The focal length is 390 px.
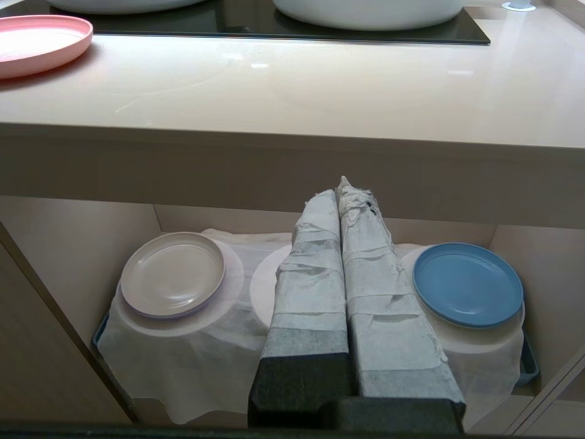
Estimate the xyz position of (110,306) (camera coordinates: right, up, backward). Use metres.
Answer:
(-0.330, -0.160, -0.725)

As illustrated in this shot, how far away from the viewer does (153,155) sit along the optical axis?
386 millimetres

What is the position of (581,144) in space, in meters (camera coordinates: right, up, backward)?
(0.253, 0.066, -0.333)

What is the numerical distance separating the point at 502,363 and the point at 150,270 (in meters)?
0.65

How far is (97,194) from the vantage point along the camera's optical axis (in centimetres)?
44.1

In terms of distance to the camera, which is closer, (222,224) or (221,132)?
(221,132)

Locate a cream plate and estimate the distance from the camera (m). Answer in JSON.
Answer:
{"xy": [173, 284], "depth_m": 0.744}

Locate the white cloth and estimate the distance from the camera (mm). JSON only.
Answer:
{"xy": [181, 360], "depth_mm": 679}

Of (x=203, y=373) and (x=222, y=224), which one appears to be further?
(x=222, y=224)

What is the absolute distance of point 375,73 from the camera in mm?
458

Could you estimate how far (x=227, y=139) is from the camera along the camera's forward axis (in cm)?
36.3

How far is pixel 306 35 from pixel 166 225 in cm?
56.2

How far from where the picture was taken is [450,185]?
1.221 ft

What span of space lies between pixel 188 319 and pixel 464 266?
526 millimetres

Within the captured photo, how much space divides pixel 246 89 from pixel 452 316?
50.4 cm

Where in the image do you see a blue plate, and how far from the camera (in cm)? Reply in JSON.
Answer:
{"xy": [468, 284], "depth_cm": 72.5}

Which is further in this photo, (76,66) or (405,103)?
(76,66)

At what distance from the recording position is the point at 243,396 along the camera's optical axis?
2.220 feet

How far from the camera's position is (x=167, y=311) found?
0.69 metres

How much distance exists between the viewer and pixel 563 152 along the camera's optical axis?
33.4 centimetres
